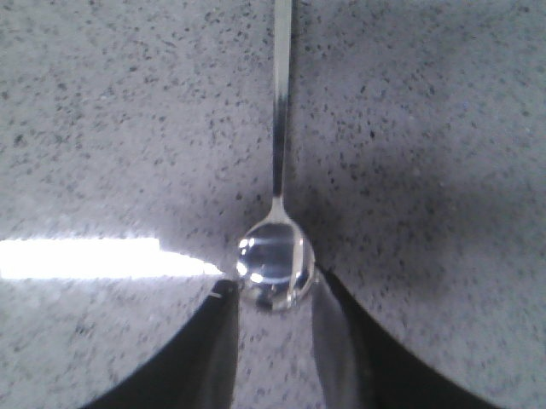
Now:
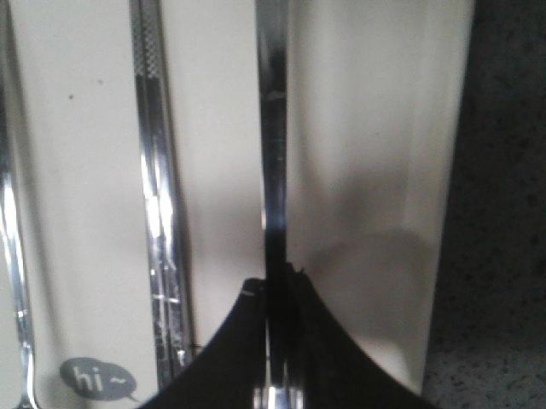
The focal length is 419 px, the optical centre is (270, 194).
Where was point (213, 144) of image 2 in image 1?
out of view
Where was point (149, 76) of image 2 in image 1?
out of view
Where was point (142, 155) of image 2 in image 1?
out of view
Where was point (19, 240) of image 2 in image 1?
out of view
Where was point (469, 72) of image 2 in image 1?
out of view
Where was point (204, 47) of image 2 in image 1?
out of view
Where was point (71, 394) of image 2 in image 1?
out of view
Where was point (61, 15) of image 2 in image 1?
out of view
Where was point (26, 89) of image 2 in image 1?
out of view
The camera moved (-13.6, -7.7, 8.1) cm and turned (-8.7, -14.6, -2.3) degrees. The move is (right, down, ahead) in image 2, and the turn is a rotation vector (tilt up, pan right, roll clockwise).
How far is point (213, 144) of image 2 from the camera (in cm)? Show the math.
Same point in image 1: out of view, so can't triangulate
Depth ≈ 13.0 cm
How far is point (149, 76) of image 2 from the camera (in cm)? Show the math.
Same point in image 1: out of view, so can't triangulate
Depth ≈ 12.8 cm
